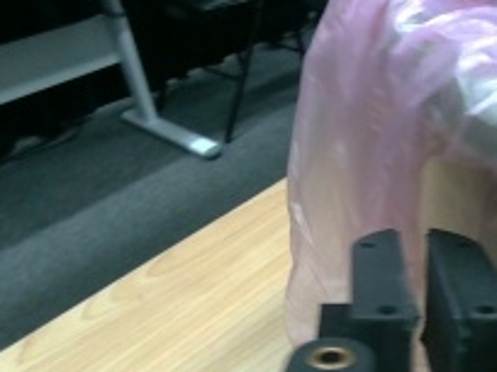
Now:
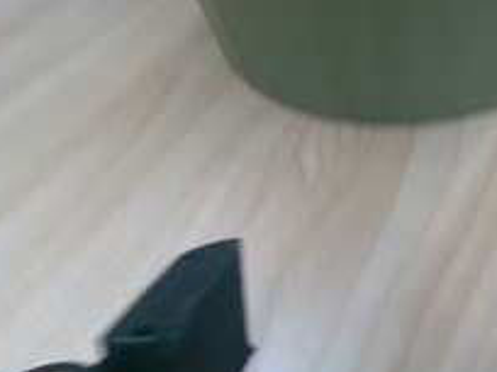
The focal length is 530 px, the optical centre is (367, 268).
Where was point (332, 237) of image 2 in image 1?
out of view
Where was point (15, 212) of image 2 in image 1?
out of view
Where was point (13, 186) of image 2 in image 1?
out of view
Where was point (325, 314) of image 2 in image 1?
out of view
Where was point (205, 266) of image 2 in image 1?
on the gripper
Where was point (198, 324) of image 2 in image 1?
on the gripper
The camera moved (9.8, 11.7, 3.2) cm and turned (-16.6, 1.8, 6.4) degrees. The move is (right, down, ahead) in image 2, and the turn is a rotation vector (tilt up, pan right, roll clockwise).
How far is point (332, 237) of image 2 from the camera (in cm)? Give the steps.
Same point in image 1: out of view, so can't triangulate
Estimated depth ≈ 16.6 cm
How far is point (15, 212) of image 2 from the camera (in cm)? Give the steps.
Same point in image 1: out of view, so can't triangulate
Estimated depth ≈ 18.1 cm
